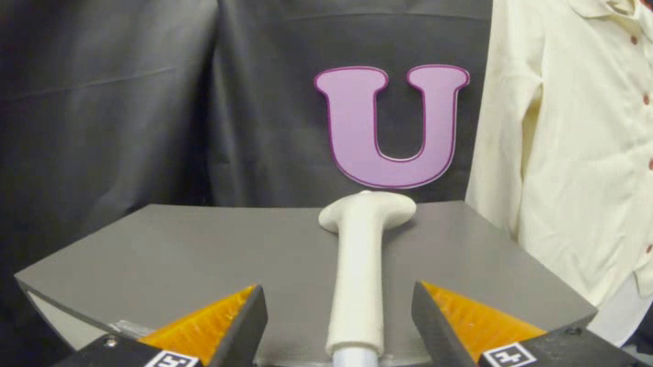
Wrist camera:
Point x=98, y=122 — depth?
38.6 centimeters
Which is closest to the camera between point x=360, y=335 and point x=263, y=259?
Point x=360, y=335
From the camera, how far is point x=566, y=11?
21.3 centimeters
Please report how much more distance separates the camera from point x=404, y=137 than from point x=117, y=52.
23.3 centimeters
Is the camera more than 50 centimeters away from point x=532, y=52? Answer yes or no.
No
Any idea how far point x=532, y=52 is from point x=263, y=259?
37.9 centimeters
